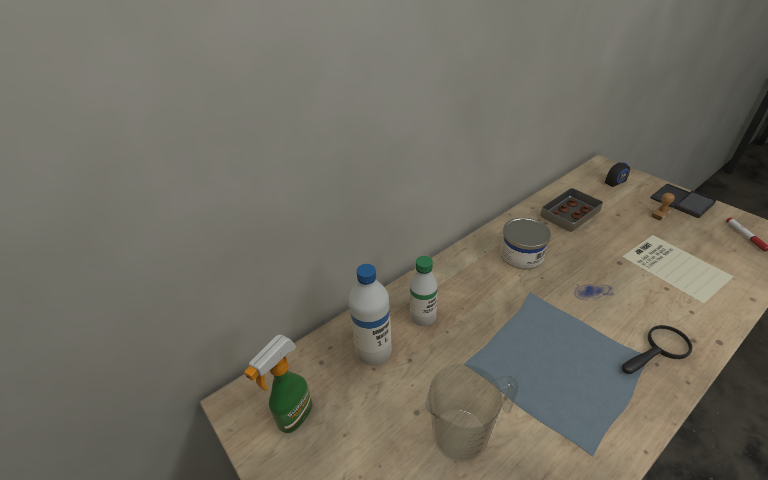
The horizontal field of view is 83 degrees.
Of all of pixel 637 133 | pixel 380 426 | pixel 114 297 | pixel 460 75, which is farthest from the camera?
pixel 637 133

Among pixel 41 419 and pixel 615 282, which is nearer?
pixel 41 419

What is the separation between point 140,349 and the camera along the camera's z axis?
75.3cm

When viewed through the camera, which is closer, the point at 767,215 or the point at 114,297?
the point at 114,297

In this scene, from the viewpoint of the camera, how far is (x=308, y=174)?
0.80 meters

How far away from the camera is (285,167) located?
76.2cm

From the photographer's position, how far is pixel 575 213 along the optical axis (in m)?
1.30

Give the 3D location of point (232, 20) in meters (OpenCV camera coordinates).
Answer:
(-0.206, -0.299, 0.593)

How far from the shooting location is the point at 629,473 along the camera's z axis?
2.482 ft

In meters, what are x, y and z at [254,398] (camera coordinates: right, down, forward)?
(-0.267, 0.327, 0.897)

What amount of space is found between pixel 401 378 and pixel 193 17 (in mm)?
736

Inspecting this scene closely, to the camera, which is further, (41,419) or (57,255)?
(41,419)

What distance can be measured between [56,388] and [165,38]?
563mm

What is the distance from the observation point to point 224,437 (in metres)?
0.84

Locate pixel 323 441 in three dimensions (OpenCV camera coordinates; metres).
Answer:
(-0.114, 0.381, 0.822)

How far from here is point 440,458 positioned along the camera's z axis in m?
0.79

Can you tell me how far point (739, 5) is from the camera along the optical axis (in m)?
1.79

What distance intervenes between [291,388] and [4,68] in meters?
0.60

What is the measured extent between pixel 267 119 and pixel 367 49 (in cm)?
21.6

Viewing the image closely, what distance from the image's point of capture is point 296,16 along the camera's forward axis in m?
0.65

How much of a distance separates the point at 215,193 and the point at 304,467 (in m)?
0.51

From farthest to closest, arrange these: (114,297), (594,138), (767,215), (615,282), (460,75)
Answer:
1. (767,215)
2. (594,138)
3. (615,282)
4. (460,75)
5. (114,297)

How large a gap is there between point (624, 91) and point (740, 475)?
1.44 m
